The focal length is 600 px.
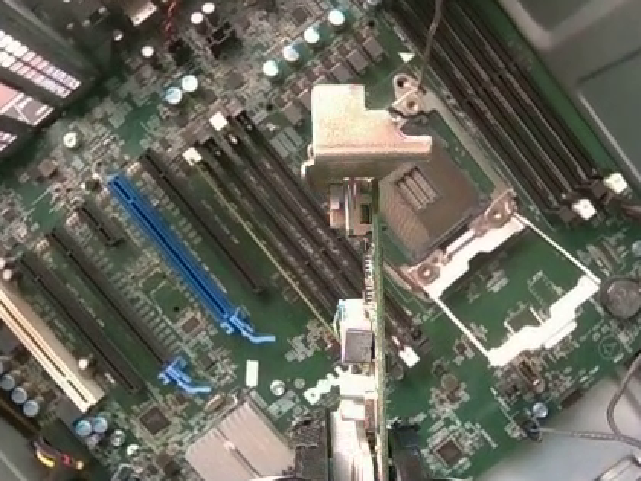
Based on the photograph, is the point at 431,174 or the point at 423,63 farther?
the point at 431,174

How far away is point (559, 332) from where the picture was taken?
0.852ft

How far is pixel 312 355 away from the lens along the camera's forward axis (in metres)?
0.312

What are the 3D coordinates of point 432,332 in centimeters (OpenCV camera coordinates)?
(5.9, 4.8, 31.5)

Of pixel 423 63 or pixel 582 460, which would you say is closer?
pixel 423 63

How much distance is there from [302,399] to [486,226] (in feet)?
0.428

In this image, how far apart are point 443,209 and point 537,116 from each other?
68mm

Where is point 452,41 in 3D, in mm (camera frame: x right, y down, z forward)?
(67, -100, 309)

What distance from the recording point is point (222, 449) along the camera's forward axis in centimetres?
30.4

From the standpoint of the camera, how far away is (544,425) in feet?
1.057

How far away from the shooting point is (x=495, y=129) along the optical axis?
0.311 meters

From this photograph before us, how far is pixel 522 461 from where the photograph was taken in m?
0.335

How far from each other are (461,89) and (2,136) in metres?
0.223

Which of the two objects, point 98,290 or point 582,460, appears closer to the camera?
point 98,290

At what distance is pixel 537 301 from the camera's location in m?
0.316

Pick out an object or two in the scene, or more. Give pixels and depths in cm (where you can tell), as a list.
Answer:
- gpu [362, 324]
- CPU socket [476, 242]: 30.5 cm

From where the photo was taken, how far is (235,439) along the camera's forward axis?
30.4cm

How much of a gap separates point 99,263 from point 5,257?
0.047 metres
